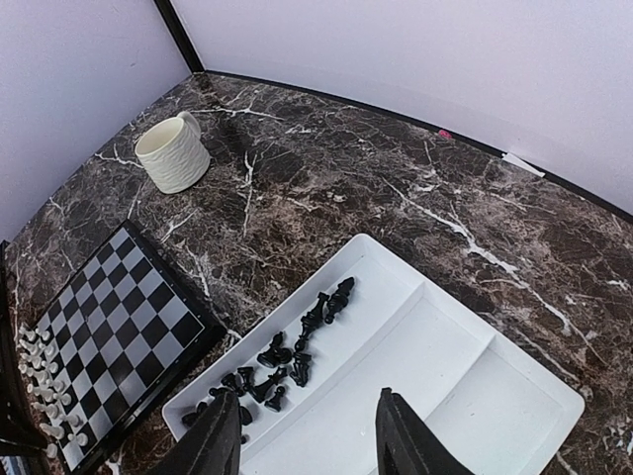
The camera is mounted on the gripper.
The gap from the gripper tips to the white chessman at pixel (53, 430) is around 40 centimetres.
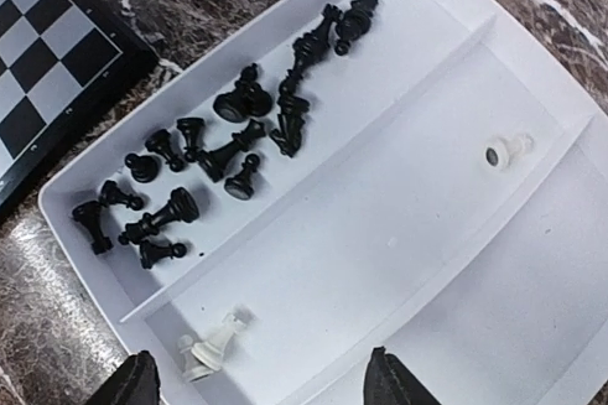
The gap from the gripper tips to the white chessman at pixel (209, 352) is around 11 centimetres.
